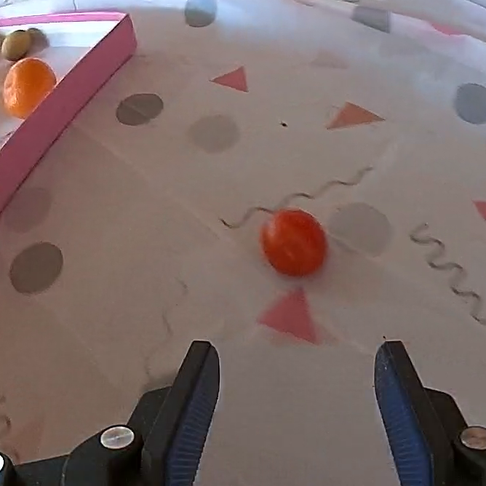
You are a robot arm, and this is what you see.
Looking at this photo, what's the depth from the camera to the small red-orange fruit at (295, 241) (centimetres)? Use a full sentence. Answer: The estimated depth of the small red-orange fruit at (295, 241) from the camera is 19.2 cm.
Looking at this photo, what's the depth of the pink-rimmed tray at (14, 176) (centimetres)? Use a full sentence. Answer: The estimated depth of the pink-rimmed tray at (14, 176) from the camera is 22.2 cm.
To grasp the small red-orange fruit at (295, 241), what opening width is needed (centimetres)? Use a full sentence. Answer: The small red-orange fruit at (295, 241) has a width of 3.0 cm.
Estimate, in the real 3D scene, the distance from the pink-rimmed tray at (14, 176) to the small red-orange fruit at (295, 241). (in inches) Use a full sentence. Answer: Between the pink-rimmed tray at (14, 176) and the small red-orange fruit at (295, 241), the distance is 6.7 in.
